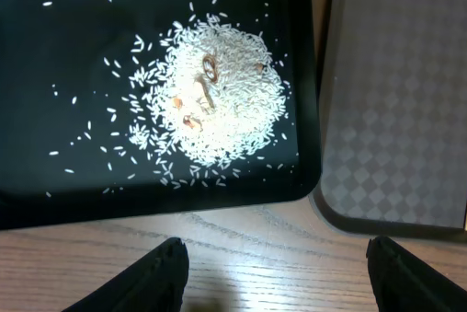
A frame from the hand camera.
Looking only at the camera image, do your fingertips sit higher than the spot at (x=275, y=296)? Yes.
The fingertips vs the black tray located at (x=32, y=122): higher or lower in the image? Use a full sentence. The fingertips are lower in the image.
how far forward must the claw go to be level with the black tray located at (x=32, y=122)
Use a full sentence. The axial distance from the jaws to the black tray located at (x=32, y=122) is 15.3cm.
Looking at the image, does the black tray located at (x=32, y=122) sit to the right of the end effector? no
